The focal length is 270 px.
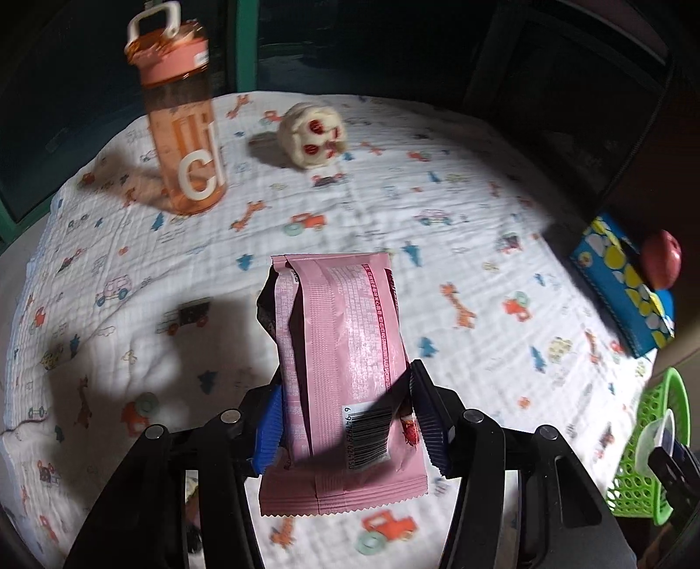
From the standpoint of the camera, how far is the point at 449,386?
0.652 ft

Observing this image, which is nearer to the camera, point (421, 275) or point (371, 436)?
point (371, 436)

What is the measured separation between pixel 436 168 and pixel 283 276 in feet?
1.213

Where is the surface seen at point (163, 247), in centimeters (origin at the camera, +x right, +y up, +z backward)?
(-19.7, 5.4, -23.3)

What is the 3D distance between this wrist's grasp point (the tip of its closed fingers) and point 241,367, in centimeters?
10.0

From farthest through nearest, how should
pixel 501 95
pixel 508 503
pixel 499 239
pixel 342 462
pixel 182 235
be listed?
1. pixel 501 95
2. pixel 499 239
3. pixel 182 235
4. pixel 508 503
5. pixel 342 462

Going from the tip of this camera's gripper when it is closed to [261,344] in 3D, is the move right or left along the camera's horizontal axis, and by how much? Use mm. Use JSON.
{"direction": "left", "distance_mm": 68}

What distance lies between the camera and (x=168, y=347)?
18.3 centimetres

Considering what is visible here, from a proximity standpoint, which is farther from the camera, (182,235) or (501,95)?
(501,95)

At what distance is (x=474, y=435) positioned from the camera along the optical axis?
0.216ft

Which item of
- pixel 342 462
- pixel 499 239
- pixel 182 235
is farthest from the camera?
pixel 499 239

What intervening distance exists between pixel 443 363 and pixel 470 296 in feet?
0.265

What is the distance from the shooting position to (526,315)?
24.6 centimetres

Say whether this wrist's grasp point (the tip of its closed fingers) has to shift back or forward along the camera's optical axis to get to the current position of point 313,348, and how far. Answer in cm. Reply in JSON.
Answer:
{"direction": "back", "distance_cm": 3.2}

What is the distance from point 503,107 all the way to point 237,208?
29.49 inches

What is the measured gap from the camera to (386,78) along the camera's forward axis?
0.445m

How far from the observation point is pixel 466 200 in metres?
0.338

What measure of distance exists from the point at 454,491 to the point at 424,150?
18.66 inches

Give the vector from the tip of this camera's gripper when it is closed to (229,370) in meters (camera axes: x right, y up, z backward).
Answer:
(-0.090, -0.019, -0.053)

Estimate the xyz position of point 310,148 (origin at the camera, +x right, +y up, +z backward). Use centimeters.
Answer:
(-4.7, 18.1, -28.9)

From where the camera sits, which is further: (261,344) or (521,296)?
(521,296)

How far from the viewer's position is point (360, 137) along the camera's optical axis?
39.6 centimetres

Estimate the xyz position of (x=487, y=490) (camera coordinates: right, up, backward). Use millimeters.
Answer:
(32, -45, -44)

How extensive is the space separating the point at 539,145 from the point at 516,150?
0.250 feet

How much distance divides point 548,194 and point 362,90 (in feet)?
1.489

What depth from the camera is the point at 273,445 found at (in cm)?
8.0

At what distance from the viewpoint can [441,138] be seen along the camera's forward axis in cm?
44.8
